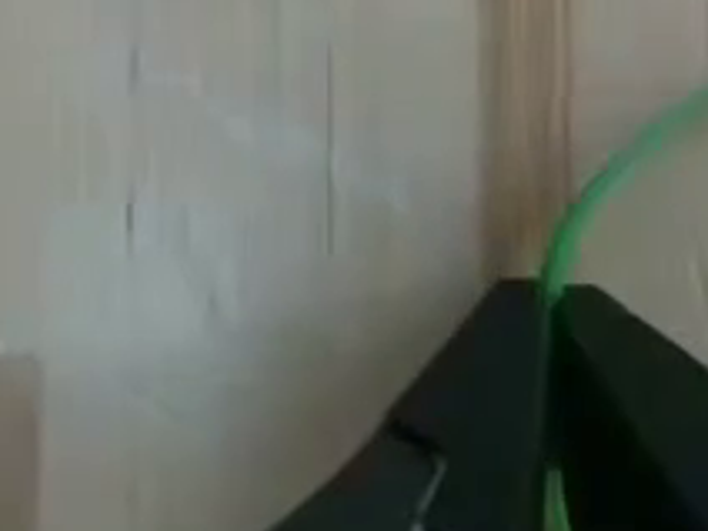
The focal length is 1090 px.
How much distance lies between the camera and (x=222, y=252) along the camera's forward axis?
10.5cm

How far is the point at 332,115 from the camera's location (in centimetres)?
10.5

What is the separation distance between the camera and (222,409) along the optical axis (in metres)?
0.10

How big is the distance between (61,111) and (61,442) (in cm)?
3.1

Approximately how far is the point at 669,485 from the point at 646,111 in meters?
0.05

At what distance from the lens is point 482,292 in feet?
0.34

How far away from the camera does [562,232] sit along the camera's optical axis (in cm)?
10.4

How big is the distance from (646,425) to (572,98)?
1.61 inches

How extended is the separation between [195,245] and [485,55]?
0.109 feet

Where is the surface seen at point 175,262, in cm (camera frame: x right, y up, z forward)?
(-1.6, 0.1, 10.5)

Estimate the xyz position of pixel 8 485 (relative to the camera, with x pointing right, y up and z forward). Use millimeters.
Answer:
(-31, -20, 105)

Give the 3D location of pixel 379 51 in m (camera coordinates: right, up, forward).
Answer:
(0.003, 0.021, 0.105)

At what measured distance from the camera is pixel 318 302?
105 millimetres

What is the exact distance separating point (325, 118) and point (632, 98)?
0.099 feet

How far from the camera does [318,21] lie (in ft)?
0.35

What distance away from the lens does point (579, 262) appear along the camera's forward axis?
0.345ft

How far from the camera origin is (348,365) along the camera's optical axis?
0.342 ft
